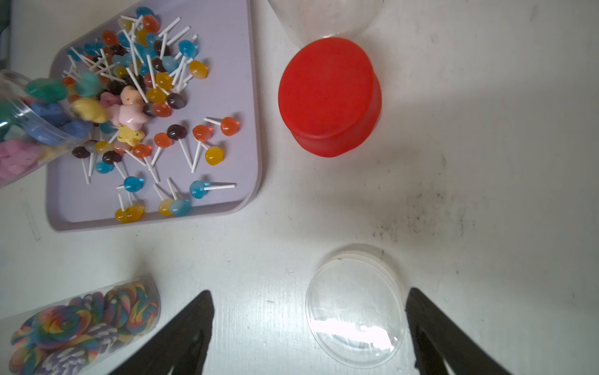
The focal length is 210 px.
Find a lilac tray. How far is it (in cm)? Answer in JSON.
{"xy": [82, 206], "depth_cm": 24.2}
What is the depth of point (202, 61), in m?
0.201
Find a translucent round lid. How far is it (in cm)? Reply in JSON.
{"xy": [354, 301], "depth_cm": 14.7}
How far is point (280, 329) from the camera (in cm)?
16.3
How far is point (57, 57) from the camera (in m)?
0.282
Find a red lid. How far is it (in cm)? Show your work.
Position in the image: (329, 89)
Opposite edges: (282, 116), (376, 77)
Apparent span = sqrt((376 - 282)**2 + (116 - 77)**2) = 102 px
True span ~ 6.2 cm
Distance from the camera = focal length * true span / apparent span = 210 * 6.2 / 102 = 12.8 cm
